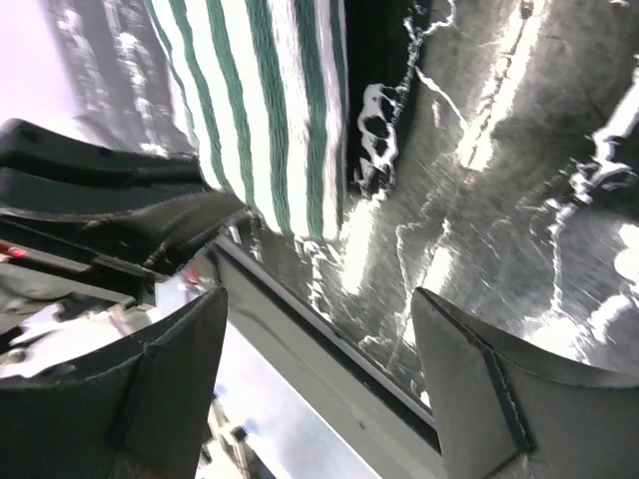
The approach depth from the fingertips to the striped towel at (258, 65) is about 0.060 metres.
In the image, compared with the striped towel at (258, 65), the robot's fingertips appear lower.
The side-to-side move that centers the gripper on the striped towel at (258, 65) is 0.022 metres to the left.
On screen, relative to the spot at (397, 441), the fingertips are higher.
